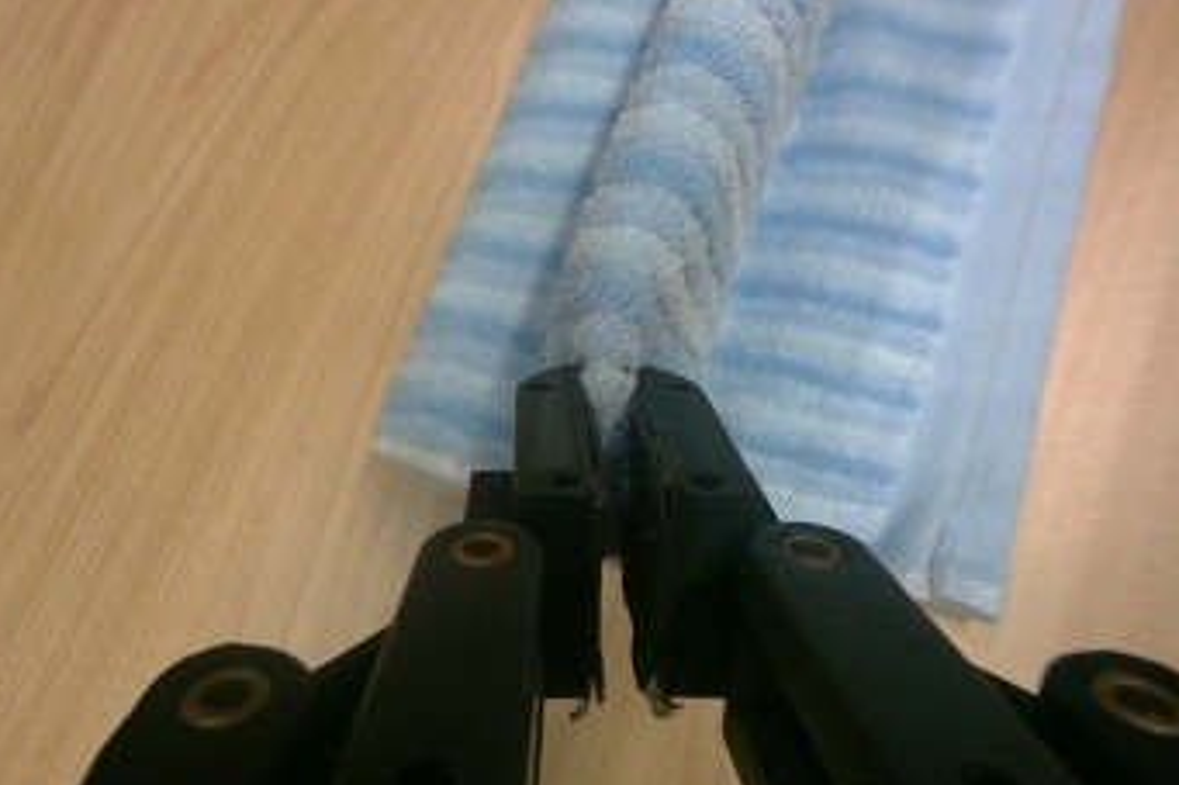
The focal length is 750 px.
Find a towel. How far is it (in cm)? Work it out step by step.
Pixel: (897, 226)
Endpoints: (476, 190), (1056, 305)
Span in pixels = √((1056 - 476)² + (305 - 190)²) = 591 px
Physical span ≈ 14.8 cm
Distance from the camera = focal length · physical span / span in pixels = 750 · 14.8 / 591 = 18.8 cm
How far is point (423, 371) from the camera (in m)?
0.20
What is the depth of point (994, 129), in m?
0.19
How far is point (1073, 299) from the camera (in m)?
0.18
